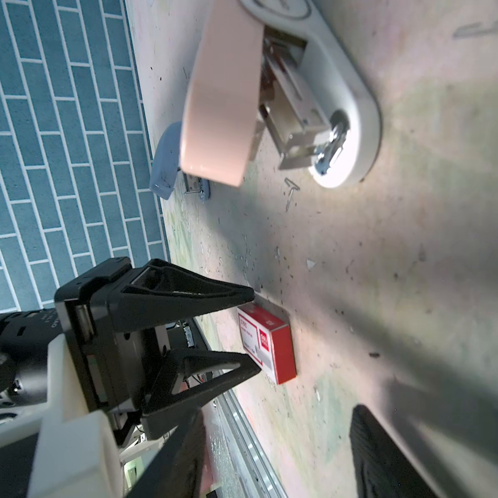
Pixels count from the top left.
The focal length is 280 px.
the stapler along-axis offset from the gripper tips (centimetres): 3
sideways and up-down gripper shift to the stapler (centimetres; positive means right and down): [+0, -10]
